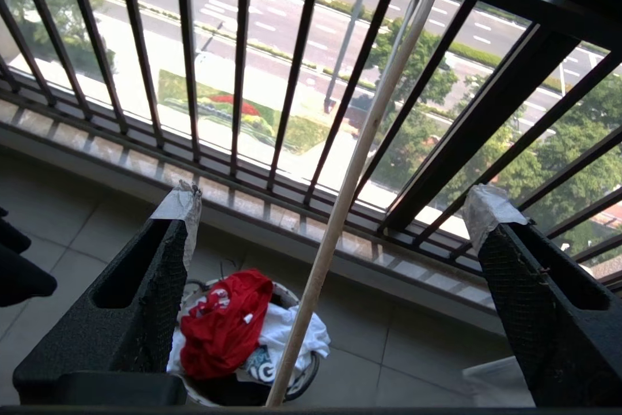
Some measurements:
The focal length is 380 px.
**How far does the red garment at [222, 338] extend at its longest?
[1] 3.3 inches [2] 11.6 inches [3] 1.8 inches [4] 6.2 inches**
2

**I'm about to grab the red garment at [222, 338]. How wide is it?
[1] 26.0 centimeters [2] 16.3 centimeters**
2

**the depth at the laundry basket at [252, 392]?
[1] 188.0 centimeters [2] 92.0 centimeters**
2

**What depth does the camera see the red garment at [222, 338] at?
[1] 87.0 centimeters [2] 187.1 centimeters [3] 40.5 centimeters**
1

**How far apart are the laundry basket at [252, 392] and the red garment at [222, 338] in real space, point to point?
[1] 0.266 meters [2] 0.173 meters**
2

